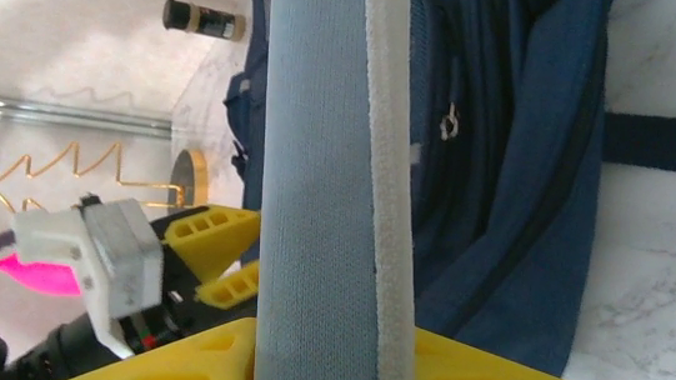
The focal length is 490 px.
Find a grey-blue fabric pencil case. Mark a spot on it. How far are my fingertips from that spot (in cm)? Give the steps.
Where the fingertips would meet: pixel (322, 345), depth: about 9.3 cm
Grey-blue fabric pencil case: pixel (320, 101), depth: about 7.1 cm
Forward = object depth - fingertip depth = 7.1 - 9.3 = -2.2 cm
Right of the fingertips: about 0.0 cm
Down from the fingertips: about -4.4 cm
Straight-line distance = sqrt(forward^2 + right^2 + down^2) = sqrt((-2.2)^2 + 0.0^2 + (-4.4)^2) = 4.9 cm
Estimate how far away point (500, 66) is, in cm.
22.3
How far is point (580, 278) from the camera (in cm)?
23.2
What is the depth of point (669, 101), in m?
0.22
